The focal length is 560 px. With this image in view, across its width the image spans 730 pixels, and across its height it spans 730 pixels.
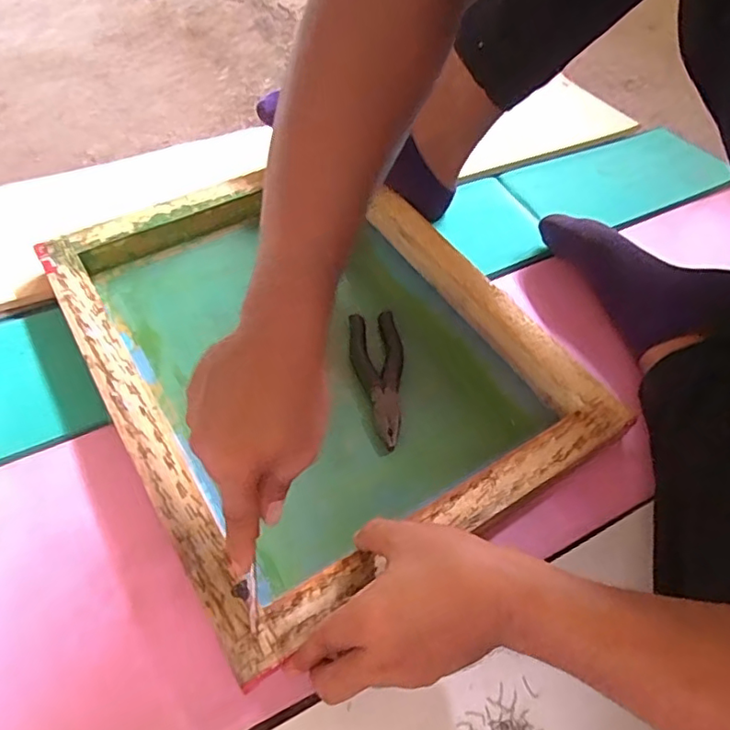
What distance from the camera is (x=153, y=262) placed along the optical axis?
0.607 meters

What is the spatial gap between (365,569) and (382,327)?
0.799ft

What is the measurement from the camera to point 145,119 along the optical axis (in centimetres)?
77.1

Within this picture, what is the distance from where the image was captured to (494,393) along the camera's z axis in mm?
555

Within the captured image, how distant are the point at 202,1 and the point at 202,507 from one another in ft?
3.072

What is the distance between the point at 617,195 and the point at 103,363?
61.0 cm

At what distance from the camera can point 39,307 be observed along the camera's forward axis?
568 mm

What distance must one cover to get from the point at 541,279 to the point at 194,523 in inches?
17.01

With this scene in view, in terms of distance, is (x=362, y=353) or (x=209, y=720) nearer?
(x=209, y=720)

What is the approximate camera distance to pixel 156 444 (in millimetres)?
452

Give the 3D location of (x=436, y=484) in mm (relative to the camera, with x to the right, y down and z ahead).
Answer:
(62, 104, 493)

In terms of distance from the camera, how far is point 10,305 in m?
0.563

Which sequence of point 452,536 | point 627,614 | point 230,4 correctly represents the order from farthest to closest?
1. point 230,4
2. point 452,536
3. point 627,614

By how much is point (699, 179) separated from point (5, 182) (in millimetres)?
846

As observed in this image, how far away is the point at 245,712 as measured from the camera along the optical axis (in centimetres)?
37.5

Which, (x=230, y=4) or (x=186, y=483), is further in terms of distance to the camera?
(x=230, y=4)

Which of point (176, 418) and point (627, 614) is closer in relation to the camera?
point (627, 614)

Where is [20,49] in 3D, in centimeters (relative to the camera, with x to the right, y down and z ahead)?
(-52.3, -48.0, 85.7)

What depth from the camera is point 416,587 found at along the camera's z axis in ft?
1.125

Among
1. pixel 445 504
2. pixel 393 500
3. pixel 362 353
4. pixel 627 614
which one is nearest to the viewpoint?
pixel 627 614

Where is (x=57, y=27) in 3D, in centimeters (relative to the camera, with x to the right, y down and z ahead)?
(-49.1, -54.0, 90.1)

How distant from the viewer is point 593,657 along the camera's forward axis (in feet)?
0.966

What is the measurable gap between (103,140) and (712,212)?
77.8cm
